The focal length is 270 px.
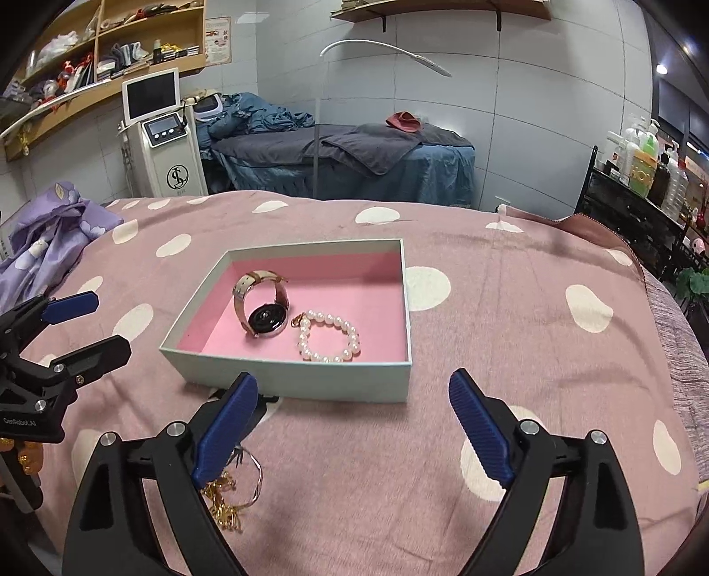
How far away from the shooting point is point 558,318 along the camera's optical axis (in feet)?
0.693

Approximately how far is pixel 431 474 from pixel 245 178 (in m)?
1.567

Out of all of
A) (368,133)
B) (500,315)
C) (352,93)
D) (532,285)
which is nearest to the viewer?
(500,315)

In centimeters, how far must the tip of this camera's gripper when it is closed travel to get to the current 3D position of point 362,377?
3.6

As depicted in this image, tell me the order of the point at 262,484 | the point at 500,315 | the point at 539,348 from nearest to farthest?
the point at 262,484, the point at 539,348, the point at 500,315

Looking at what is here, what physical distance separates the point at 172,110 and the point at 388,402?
1.736m

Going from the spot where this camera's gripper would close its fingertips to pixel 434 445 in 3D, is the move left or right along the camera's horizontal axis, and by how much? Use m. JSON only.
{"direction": "right", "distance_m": 0.052}

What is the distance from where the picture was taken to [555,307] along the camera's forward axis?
8.75 inches

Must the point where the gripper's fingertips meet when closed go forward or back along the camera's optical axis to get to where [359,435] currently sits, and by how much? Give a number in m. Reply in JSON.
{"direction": "forward", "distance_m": 0.038}

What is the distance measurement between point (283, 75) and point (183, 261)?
7.621 ft

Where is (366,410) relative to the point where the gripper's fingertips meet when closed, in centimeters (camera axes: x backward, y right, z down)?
(-5.2, 0.8, 4.3)

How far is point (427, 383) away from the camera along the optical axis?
0.193 metres

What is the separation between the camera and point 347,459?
15.5cm

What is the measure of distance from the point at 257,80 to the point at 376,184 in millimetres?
2407

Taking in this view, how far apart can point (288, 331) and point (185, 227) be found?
0.362 m

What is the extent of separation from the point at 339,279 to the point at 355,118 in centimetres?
165.9

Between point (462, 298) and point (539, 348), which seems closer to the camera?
point (539, 348)

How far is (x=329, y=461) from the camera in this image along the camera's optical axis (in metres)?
0.154

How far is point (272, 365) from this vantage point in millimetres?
166

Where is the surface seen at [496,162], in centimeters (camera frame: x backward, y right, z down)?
(-104.3, 67.2, -64.1)

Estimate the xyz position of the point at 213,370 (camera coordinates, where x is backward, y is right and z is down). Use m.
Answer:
(-0.183, -0.107, 0.055)

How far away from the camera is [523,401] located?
0.163 m

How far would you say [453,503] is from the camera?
120mm

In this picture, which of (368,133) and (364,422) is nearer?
(364,422)

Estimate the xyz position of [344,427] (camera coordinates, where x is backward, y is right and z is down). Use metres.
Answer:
(-0.173, -0.007, 0.089)

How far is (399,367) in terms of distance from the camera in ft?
0.502

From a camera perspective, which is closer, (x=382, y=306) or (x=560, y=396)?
(x=560, y=396)
